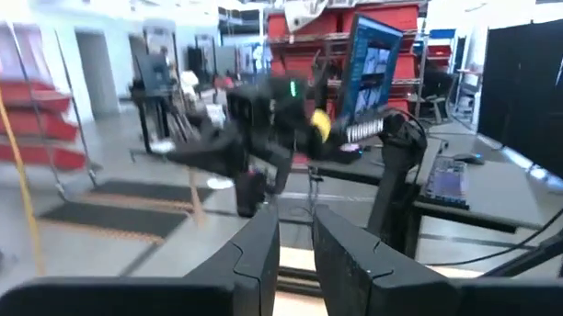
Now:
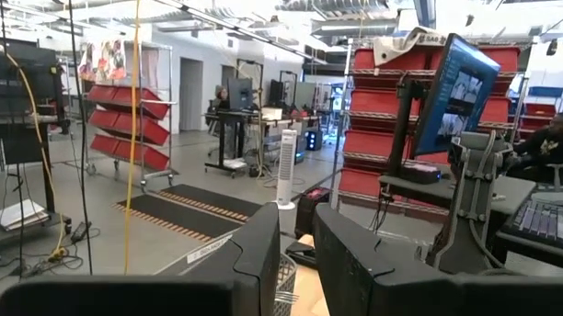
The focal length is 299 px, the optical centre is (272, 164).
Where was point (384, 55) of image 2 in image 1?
[296, 21]
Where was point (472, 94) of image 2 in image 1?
[382, 64]
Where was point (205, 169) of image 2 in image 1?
[132, 159]
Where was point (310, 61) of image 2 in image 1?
[225, 22]
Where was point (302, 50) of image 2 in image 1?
[215, 12]
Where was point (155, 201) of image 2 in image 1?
[80, 207]
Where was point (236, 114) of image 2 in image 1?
[154, 95]
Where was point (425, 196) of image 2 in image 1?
[352, 176]
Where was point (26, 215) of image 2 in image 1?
out of view
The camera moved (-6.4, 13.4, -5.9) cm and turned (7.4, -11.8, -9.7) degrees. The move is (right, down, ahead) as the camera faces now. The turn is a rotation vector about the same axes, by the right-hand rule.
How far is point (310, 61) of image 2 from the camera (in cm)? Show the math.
Same point in image 1: (225, 22)
Lens distortion: small
Without the rotation = (225, 22) rotated by (-7.4, 11.8, 9.7) degrees = (308, 67)
Shift in y = 67 - 61 = 6 px, too small to triangulate
Depth ≈ 555.9 cm
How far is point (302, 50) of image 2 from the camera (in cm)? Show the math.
Same point in image 1: (215, 12)
Lens distortion: small
Without the rotation = (215, 12) rotated by (-7.4, 11.8, 9.7) degrees = (300, 57)
Shift in y = 57 - 50 = 7 px, too small to triangulate
Depth ≈ 546.7 cm
